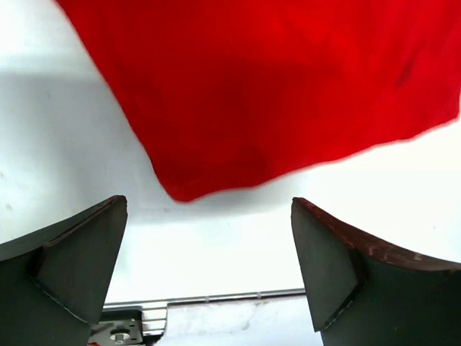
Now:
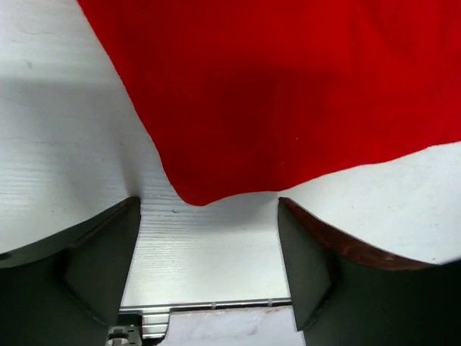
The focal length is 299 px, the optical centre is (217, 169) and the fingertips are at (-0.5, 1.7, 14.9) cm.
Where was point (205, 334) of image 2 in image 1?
[201, 330]
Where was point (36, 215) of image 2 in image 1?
[48, 216]
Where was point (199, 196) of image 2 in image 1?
[185, 194]
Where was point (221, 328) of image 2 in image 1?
[215, 322]
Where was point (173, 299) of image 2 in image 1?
[168, 294]
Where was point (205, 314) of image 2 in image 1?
[200, 308]
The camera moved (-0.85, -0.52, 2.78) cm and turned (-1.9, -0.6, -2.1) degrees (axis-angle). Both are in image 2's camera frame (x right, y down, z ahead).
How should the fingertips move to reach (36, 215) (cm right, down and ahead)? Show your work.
Same point in image 1: (48, 216)
Lens distortion: small
With the camera's turn undone = (48, 216) rotated by (1.9, 0.6, 2.1) degrees = (51, 200)
Parallax in x = 51 − 36 = 15 px
Pixels from centre = 51 − 217 = -166 px
Depth = (focal length × move right − pixels from centre × move ahead) / parallax = (299 × (-0.85) − (-166) × 2.78) / 15 = (-254.15 − (-461.48)) / 15 = 207.33 / 15 = 13.8 cm
Right of the camera = (x − centre x) × depth / focal length = (36 − 217) × 13.8 / 299 = -8.4 cm
Down from the camera = (y − centre y) × depth / focal length = (215 − 169) × 13.8 / 299 = 2.1 cm
From the fingertips = (right, down, depth) − fingertips = (-8.4, 2.1, 13.8) − (-0.5, 1.7, 14.9) = (-7.9, 0.4, -1.1) cm
Would closing now pinch that exact spot? no
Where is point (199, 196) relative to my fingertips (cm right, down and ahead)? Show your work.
Same point in image 1: (185, 194)
Lens distortion: small
With the camera's turn undone = (185, 194) rotated by (1.9, 0.6, 2.1) degrees = (188, 183)
Parallax in y = 183 − 196 = -13 px
Pixels from centre = 183 − 169 = 14 px
Depth = (focal length × move down − pixels from centre × move ahead) / parallax = (299 × (-0.52) − 14 × 2.78) / (-13) = (-155.48 − 38.92) / (-13) = -194.4 / (-13) = 15.0 cm
Right of the camera = (x − centre x) × depth / focal length = (199 − 217) × 15.0 / 299 = -0.9 cm
Down from the camera = (y − centre y) × depth / focal length = (196 − 169) × 15.0 / 299 = 1.4 cm
From the fingertips = (right, down, depth) − fingertips = (-0.9, 1.4, 15.0) − (-0.5, 1.7, 14.9) = (-0.4, -0.3, 0.1) cm
Would closing now pinch that exact spot? yes
